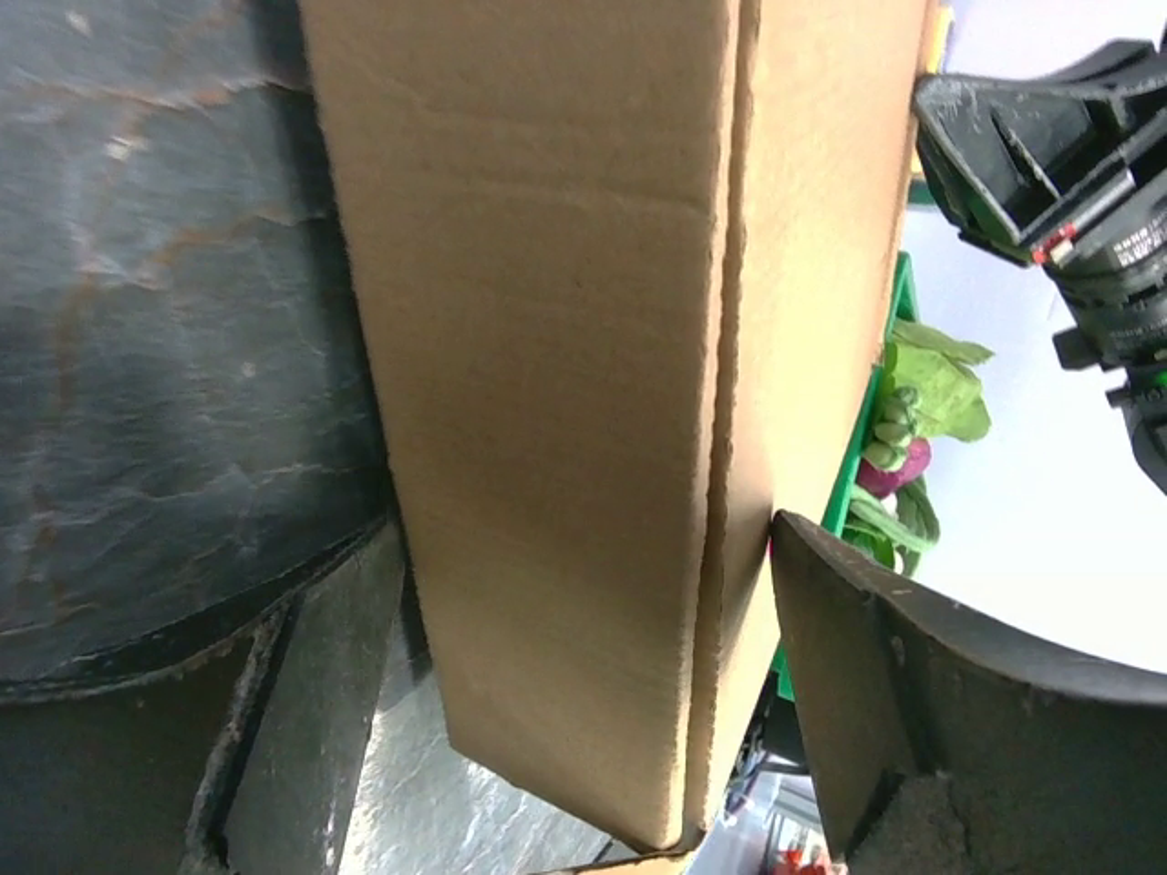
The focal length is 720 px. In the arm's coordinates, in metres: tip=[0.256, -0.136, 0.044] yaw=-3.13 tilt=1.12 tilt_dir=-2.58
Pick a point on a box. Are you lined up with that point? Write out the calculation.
Box: at (622, 210)
Spot straight below the gripper: (583, 532)
Offset right in the image ≈ -0.030 m, after correcting for the viewing angle (in raw pixels, the point is right of the landing spot)
Offset up in the image ≈ 0.066 m
Image right, in the arm's axes = (cos(yaw), sin(yaw)) = (cos(-3.13), sin(-3.13)) = (-1.000, -0.012)
Image up, in the arm's axes = (-sin(yaw), cos(yaw)) = (0.012, -1.000)
Move = offset right · image right + offset up · image up = -0.030 · (-1.000, -0.012) + 0.066 · (0.012, -1.000) = (0.031, -0.066) m
New position = tip + move = (0.256, -0.136) + (0.031, -0.066) = (0.287, -0.202) m
Distance to move = √(0.031² + (-0.066)²) = 0.073 m
Lined up (within 0.02 m)? 0.073 ≥ 0.02, so no
